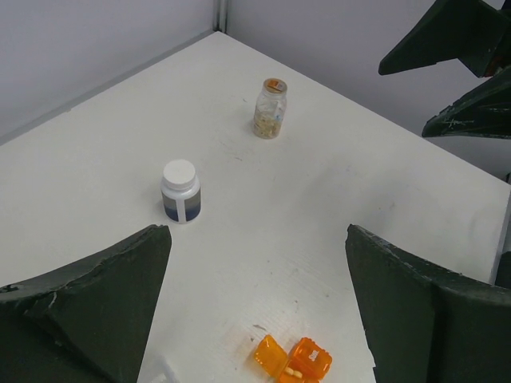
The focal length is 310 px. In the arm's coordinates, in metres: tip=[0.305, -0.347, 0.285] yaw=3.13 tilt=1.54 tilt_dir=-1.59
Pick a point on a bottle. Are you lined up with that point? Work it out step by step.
Bottle: at (180, 181)
Spot straight below the gripper: (226, 351)
Offset right in the image ≈ -0.071 m
Offset up in the image ≈ 0.163 m
Image right, in the arm's axes = (cos(yaw), sin(yaw)) = (cos(3.13), sin(3.13)) = (-1.000, 0.012)
Image up, in the arm's axes = (-sin(yaw), cos(yaw)) = (-0.012, -1.000)
Move = offset right × image right + offset up × image up = -0.071 × (-1.000, 0.012) + 0.163 × (-0.012, -1.000) = (0.069, -0.164) m
New position = tip + move = (0.305, -0.347) + (0.069, -0.164) = (0.374, -0.511) m
Length of the move = √(0.069² + (-0.164)²) = 0.178 m
Lined up (within 0.02 m)? 0.178 ≥ 0.02, so no
